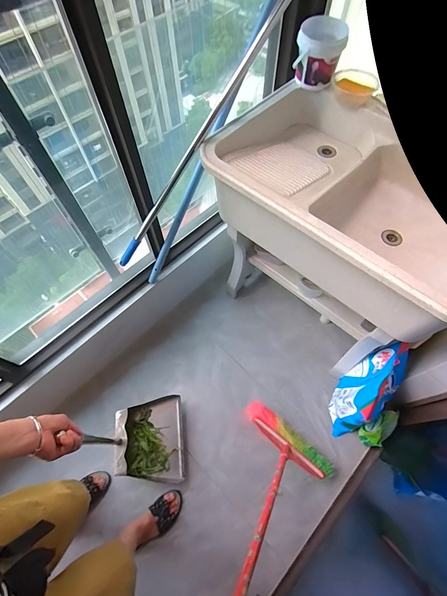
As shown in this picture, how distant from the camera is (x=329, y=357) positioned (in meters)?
1.382

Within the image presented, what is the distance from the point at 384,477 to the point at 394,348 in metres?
0.494

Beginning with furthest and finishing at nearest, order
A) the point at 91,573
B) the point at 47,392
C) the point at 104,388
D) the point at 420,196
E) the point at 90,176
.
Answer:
the point at 104,388
the point at 47,392
the point at 420,196
the point at 90,176
the point at 91,573

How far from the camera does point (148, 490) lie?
1143 millimetres

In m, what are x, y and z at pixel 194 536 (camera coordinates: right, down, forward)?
(-0.102, 0.840, 1.065)

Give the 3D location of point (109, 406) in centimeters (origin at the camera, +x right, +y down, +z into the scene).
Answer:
(-47.9, 45.7, 127.2)

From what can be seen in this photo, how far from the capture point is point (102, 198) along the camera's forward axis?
99.3cm

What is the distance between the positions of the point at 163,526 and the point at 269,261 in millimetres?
1054

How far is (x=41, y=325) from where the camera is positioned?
3.664 feet

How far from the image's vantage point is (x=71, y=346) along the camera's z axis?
3.725ft

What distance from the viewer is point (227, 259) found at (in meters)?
1.535

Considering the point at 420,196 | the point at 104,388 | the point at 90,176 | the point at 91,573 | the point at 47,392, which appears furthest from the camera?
the point at 104,388

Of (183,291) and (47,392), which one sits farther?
(183,291)

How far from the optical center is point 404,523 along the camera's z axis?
114.2cm

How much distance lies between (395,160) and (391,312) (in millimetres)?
591

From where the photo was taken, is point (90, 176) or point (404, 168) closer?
point (90, 176)

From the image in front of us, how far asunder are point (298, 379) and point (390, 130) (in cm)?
99.6

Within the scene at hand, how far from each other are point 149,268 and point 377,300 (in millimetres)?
855

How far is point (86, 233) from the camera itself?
1.071 meters

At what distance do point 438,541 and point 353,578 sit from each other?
37.1 centimetres

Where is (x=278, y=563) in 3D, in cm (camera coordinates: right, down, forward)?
(18.6, 90.5, 103.3)

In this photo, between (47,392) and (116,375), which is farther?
(116,375)

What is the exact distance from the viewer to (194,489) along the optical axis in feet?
3.725
